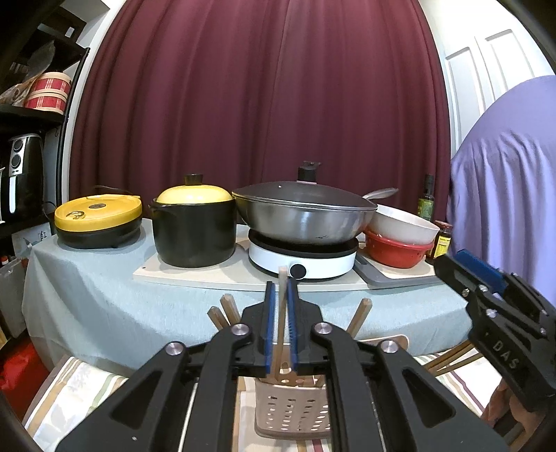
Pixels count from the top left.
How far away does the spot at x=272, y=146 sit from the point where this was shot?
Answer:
I'd estimate 75.6 cm.
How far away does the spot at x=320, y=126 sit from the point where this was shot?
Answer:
I'd estimate 74.6 cm.
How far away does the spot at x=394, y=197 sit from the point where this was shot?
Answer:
I'd estimate 86.5 cm.
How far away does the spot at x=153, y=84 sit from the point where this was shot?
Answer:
I'd estimate 61.2 cm.
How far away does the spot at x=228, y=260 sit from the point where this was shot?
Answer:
I'd estimate 50.4 cm.
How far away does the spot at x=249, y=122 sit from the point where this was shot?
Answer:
I'd estimate 76.3 cm.
